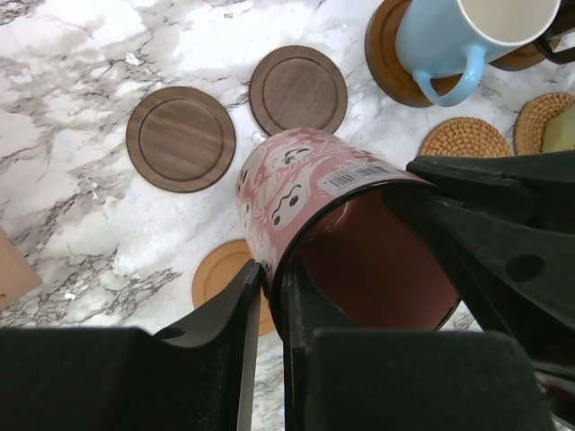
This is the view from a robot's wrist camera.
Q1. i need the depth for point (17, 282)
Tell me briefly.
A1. From where the picture was taken, point (17, 282) is about 26.1 cm away.

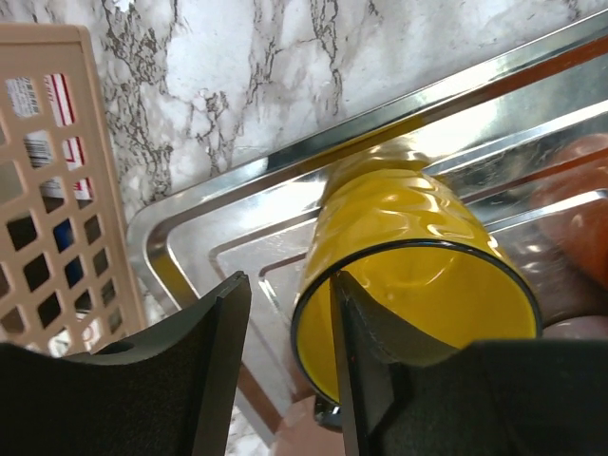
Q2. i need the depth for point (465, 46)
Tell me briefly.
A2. From where the picture was taken, point (465, 46) is about 16.5 cm away.

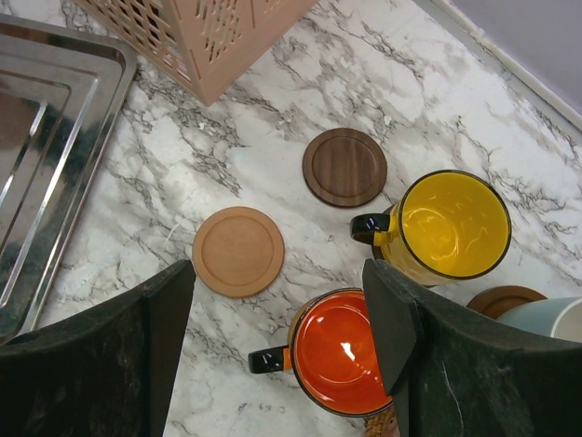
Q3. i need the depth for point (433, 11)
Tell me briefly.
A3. From where the picture was taken, point (433, 11) is about 45.5 cm away.

